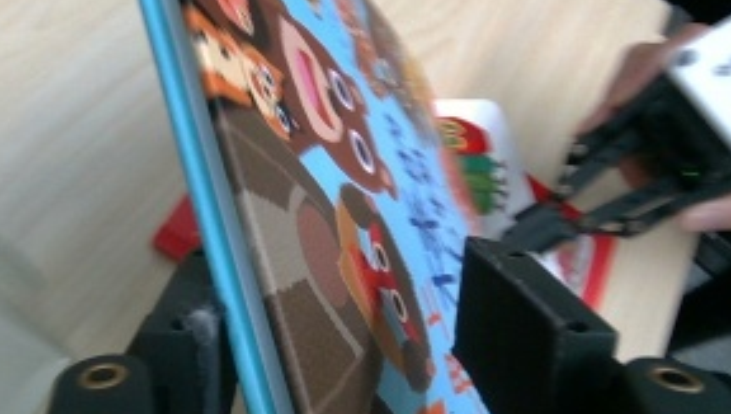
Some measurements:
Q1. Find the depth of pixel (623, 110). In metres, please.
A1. 0.290 m

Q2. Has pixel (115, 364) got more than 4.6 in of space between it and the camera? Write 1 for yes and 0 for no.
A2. 0

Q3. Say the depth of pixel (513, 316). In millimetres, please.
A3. 87 mm

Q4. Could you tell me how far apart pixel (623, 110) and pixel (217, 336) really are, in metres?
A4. 0.269 m

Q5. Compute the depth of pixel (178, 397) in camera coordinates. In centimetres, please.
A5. 7.0 cm

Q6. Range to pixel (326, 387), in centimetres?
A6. 9.5 cm

